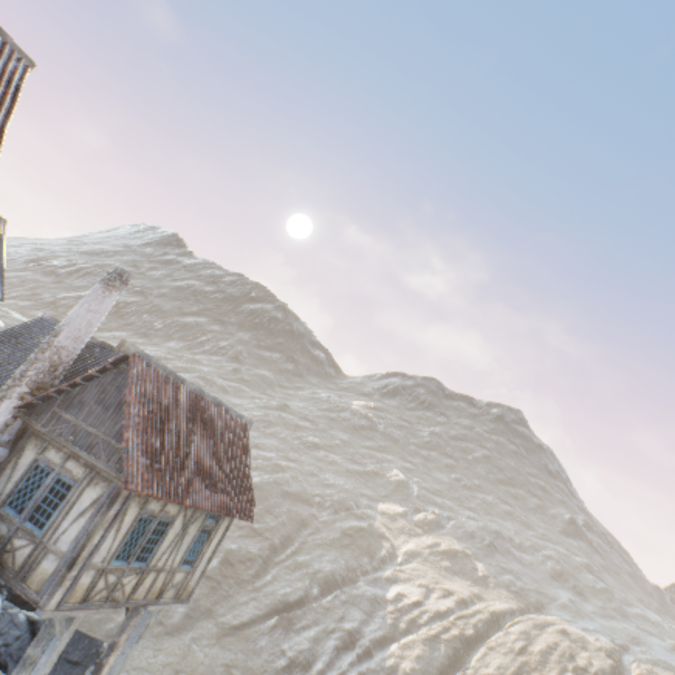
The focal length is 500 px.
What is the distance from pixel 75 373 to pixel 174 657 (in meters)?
22.3

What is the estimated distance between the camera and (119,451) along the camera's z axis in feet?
46.2

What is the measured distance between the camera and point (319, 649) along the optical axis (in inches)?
1413

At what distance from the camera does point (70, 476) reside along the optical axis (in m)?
14.3

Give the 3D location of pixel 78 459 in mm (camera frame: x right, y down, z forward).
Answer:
(-6747, 3113, 14464)

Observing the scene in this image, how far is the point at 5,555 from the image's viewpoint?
13.9 m

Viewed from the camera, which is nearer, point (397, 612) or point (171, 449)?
point (171, 449)

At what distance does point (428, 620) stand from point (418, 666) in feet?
20.0

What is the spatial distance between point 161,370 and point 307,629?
2861 centimetres

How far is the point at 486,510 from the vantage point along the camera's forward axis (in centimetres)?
7753

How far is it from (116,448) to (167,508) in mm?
2645

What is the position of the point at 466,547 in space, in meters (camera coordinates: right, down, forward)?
(15.51, 24.20, 59.46)

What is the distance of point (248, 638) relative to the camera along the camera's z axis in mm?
35424

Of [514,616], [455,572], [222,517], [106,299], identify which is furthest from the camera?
[455,572]

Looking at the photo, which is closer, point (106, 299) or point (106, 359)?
point (106, 299)

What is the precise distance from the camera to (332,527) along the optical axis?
52.9m

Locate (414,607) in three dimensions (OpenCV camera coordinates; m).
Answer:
(6.74, 22.22, 43.45)

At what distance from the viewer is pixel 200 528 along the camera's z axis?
57.1 feet

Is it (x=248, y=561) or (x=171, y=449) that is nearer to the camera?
(x=171, y=449)

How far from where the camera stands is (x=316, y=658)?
115 ft

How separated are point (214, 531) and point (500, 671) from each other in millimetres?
30678

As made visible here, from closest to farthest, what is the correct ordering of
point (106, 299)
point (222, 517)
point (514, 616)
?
point (106, 299)
point (222, 517)
point (514, 616)

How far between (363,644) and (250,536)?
13556mm
